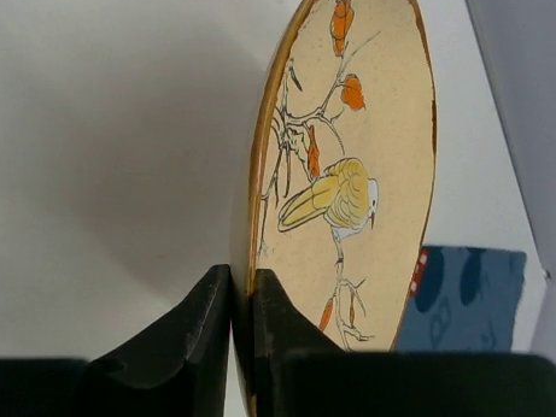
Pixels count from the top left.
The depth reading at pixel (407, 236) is 0.27 metres.
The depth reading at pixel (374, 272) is 0.26 metres.
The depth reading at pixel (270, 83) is 0.13 metres.
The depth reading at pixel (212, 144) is 0.28 metres.
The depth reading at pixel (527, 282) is 0.83 metres.
